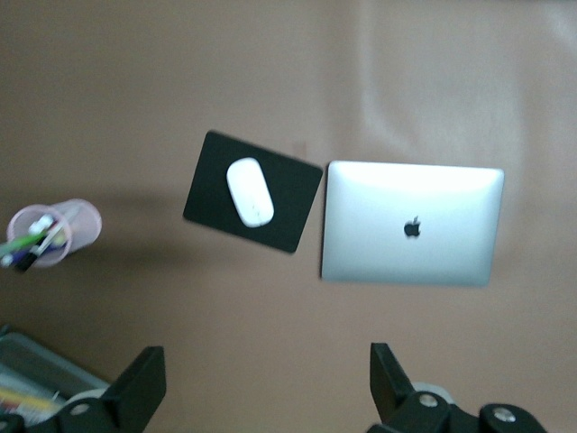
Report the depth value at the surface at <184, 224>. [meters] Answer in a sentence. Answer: From where the picture was taken, the surface at <184, 224> is about 0.612 meters away.
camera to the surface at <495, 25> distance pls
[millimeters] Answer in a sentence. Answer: The estimated depth of the surface at <495, 25> from the camera is 557 millimeters.
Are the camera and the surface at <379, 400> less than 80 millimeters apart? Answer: No
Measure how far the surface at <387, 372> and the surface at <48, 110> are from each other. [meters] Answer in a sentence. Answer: The direct distance between the surface at <387, 372> and the surface at <48, 110> works out to 0.675 meters.
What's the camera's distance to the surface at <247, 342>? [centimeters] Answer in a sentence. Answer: From where the picture was taken, the surface at <247, 342> is about 65.1 centimeters away.
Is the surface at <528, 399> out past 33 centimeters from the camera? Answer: Yes
